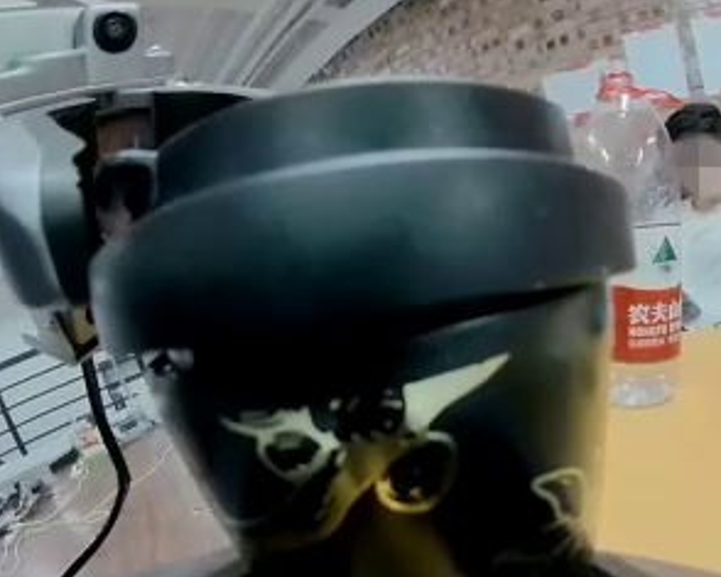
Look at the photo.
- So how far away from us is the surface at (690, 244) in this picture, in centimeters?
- 78.2 cm
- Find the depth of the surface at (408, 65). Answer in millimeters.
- 2014 mm
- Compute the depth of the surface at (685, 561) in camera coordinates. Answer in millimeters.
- 112 mm
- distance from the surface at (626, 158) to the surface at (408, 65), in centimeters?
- 208.8 cm
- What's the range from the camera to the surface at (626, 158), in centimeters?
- 26.6 cm
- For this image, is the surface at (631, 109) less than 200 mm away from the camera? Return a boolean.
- False
